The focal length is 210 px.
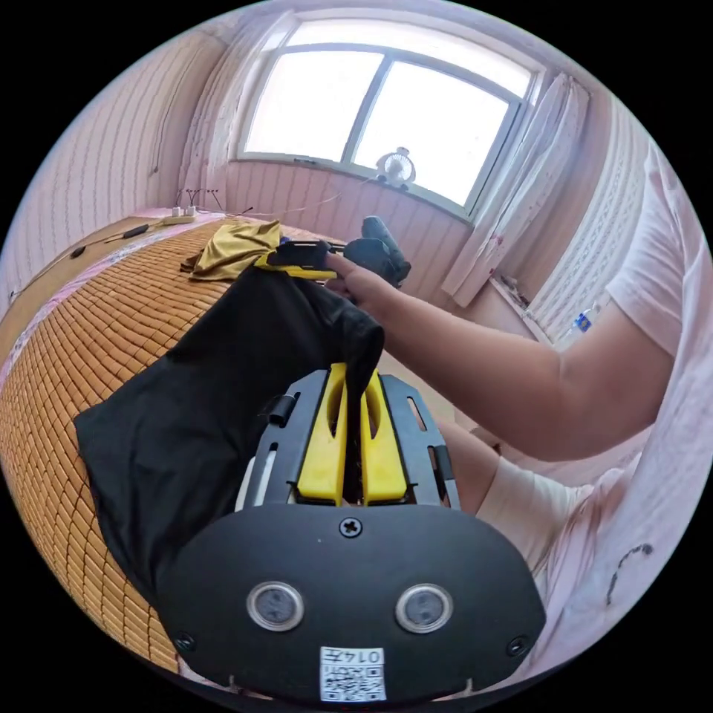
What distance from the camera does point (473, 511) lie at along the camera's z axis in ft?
0.487

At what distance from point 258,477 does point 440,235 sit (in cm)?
162.9

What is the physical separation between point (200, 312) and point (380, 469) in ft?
1.469

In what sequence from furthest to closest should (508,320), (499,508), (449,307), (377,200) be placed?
(449,307), (377,200), (508,320), (499,508)

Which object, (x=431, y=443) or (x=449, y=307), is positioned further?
(x=449, y=307)

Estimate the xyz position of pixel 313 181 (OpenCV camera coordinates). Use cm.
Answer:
(-32.1, -128.6, 112.1)

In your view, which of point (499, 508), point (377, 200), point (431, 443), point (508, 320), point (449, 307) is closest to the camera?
point (431, 443)

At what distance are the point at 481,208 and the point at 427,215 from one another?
0.460 m

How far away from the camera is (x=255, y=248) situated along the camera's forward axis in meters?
0.477

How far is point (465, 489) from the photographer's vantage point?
16.6cm

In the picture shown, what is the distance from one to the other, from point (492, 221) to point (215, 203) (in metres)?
2.088

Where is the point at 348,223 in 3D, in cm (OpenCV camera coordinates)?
(-7.7, -100.7, 130.9)

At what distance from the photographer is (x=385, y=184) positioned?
1081 millimetres

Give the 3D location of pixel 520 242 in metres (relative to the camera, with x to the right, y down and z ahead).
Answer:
(1.118, -0.844, 1.045)

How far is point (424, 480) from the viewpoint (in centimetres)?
6.3

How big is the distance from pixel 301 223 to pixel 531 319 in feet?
5.274

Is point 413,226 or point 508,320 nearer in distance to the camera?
point 508,320

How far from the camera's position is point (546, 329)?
2.357 ft

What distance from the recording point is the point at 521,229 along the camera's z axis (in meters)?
0.880

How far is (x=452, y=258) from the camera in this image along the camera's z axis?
1334mm

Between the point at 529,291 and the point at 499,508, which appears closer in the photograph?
the point at 499,508

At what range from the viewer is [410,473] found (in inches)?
2.57
